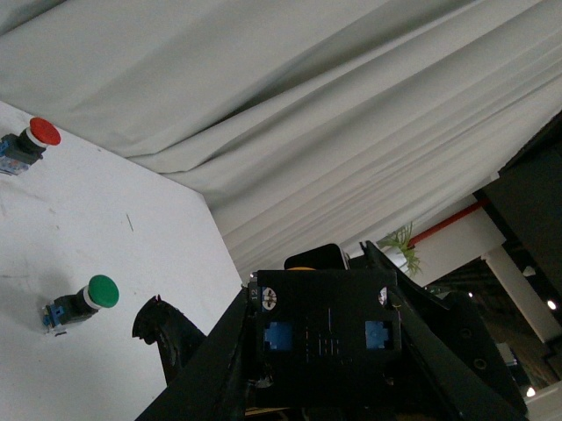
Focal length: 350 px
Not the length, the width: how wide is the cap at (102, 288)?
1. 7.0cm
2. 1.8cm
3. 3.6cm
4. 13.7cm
3.
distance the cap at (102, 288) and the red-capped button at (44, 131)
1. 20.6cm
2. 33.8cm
1.
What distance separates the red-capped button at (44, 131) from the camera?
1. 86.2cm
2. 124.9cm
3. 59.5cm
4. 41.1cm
4.
